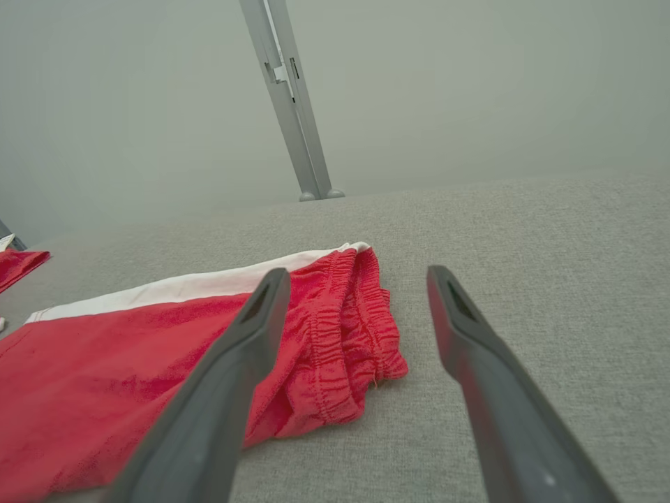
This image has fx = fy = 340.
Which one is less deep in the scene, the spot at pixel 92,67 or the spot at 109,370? the spot at 109,370
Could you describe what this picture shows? Two dark gripper fingers reach toward a red garment with a white strip and a gathered elastic edge, lying on a grey textured surface in front of a pale wall and a metal post.
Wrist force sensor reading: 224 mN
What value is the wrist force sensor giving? 224 mN
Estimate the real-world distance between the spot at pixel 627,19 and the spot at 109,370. 775 mm
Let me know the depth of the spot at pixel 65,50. 690 mm
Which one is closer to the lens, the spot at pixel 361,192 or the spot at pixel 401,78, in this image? the spot at pixel 401,78
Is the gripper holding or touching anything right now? No, its two fingers are open with nothing held between them.
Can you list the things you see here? Red and white fabric, gripper fingers, grey surface, metal post, plain wall
